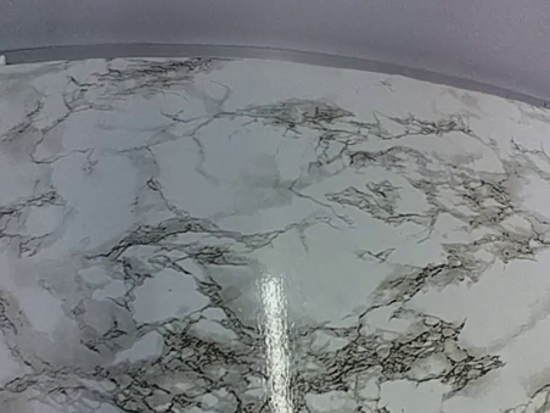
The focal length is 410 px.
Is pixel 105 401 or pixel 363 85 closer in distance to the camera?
pixel 105 401

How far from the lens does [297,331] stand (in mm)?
297

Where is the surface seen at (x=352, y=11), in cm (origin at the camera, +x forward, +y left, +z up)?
(39.1, -7.5, 20.4)

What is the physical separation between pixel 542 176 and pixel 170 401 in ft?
1.49

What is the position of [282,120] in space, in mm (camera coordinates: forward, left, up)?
(382, -7, 81)

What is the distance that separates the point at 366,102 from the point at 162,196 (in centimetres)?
22.5

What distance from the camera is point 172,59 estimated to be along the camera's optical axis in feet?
1.30

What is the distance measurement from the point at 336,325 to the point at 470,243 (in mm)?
157

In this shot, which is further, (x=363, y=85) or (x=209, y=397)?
(x=363, y=85)

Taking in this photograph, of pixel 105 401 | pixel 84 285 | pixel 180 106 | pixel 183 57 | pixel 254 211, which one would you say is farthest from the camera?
pixel 183 57

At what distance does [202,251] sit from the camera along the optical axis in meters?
0.31

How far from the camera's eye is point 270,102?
388 millimetres

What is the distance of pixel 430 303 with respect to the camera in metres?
0.32

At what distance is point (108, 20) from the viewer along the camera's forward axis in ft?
1.25

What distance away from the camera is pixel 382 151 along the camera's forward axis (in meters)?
0.38

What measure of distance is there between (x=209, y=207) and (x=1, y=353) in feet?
0.67

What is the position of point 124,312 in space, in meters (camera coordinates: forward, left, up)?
(0.284, 0.113, -0.076)

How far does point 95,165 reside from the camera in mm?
332

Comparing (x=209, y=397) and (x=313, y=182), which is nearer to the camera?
(x=209, y=397)

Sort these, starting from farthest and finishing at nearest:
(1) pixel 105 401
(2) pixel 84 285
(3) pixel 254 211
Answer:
(3) pixel 254 211
(2) pixel 84 285
(1) pixel 105 401

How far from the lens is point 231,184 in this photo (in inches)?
13.50

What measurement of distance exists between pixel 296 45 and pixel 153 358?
13.48 inches

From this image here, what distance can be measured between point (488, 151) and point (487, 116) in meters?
0.06
